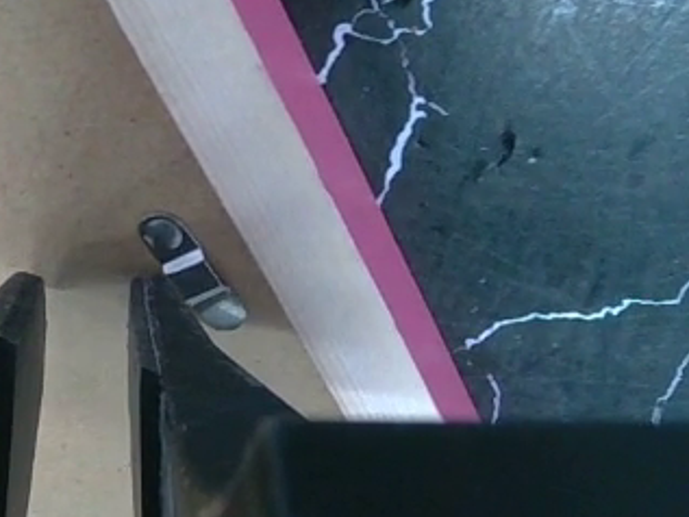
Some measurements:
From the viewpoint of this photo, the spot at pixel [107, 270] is 0.149 metres away.
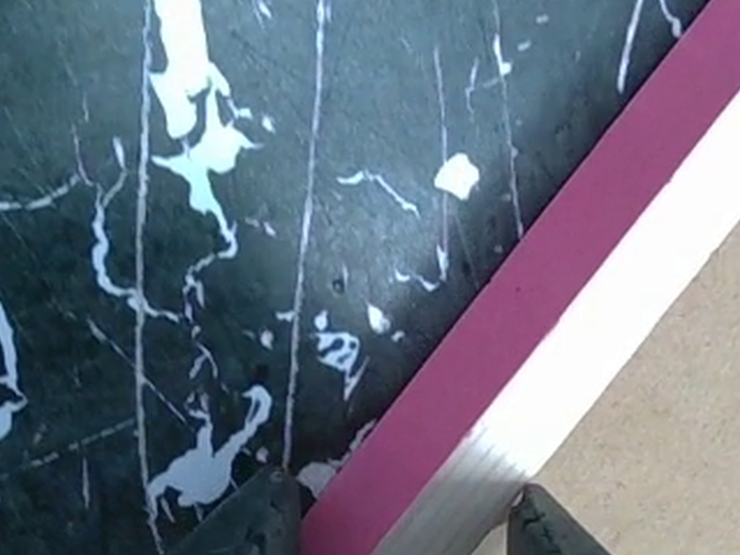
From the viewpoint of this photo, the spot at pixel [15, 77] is 0.119 metres away.
